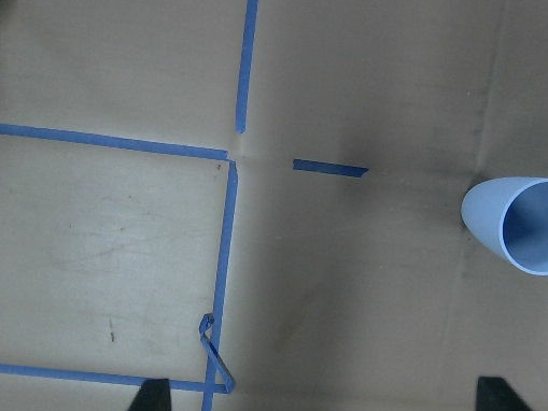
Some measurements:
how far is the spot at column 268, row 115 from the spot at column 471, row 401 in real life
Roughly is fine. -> About 37 centimetres apart.
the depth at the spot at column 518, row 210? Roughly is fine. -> 48 centimetres, roughly.
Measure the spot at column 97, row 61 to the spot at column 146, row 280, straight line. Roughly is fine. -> That's roughly 21 centimetres.
